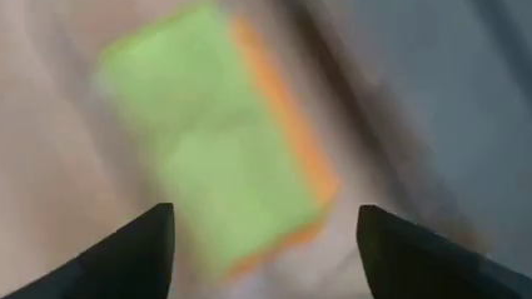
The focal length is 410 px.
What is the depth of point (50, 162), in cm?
26.7
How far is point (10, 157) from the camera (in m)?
0.262
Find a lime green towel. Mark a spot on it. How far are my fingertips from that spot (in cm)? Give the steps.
Where the fingertips would meet: at (275, 228), depth ≈ 10.9 cm
Lime green towel: at (174, 76), depth ≈ 23.8 cm
Ahead = object depth - fingertip depth = 23.8 - 10.9 = 12.9 cm
Right of the fingertips ≈ -4.6 cm
Down from the fingertips ≈ -6.7 cm
Total distance = √(ahead² + right² + down²) = √(12.9² + (-4.6)² + (-6.7)²) = 15.2 cm
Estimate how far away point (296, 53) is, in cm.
31.7
